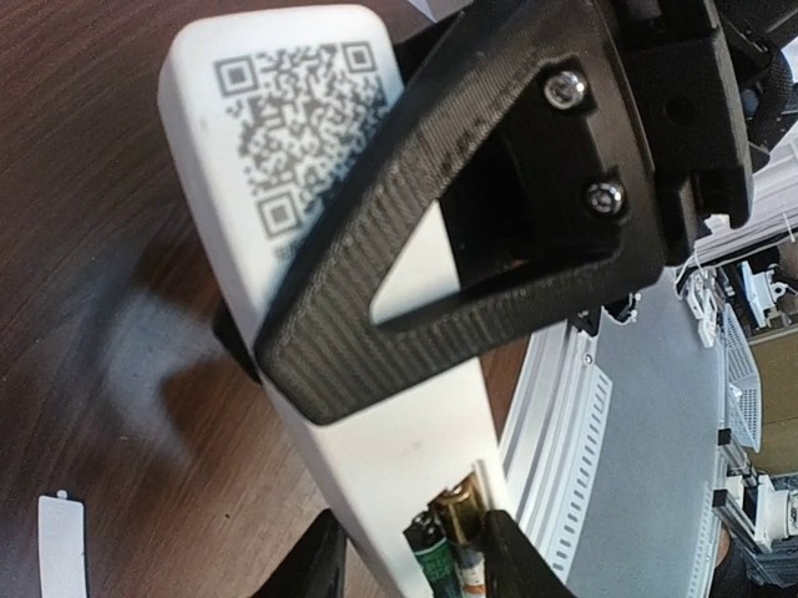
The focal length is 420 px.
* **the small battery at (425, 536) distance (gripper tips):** 16 mm.
